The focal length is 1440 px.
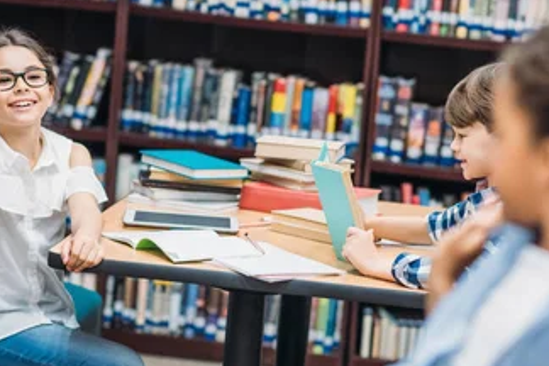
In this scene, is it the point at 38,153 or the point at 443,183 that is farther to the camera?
the point at 443,183

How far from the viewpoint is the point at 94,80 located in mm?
4984

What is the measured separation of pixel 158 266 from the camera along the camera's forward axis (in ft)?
9.02

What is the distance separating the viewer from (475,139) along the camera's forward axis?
2.88 meters

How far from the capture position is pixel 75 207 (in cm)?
304

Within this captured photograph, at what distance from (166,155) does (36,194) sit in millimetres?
413

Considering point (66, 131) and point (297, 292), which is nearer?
point (297, 292)

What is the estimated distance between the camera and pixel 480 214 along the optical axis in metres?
2.14

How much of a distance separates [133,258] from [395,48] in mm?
2532

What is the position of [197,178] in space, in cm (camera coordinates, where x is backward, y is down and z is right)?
(-335, -1, -18)

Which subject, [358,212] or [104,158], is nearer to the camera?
[358,212]

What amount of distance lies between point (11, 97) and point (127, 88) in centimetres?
192

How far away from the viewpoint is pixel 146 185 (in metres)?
3.38

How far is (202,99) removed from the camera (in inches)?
195

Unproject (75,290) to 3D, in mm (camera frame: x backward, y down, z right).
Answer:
(-3732, 280, -517)

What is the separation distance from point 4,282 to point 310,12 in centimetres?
211

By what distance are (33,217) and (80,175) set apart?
0.48ft

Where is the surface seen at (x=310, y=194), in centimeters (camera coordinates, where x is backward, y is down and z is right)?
(-339, 3, 9)

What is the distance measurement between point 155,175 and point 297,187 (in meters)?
0.34

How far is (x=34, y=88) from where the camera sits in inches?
123

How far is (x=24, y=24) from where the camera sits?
17.3ft
